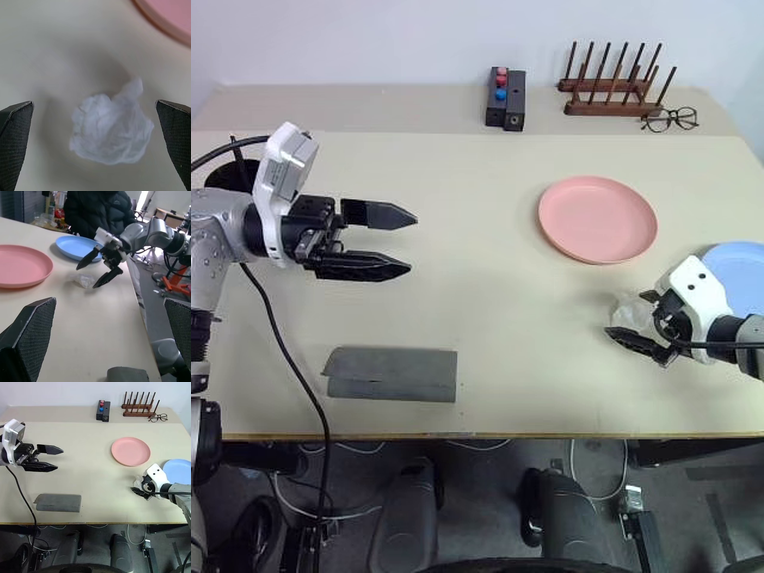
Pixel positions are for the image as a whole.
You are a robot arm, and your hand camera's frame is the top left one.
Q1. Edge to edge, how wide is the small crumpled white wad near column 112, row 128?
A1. Best guess: 0.052 m.

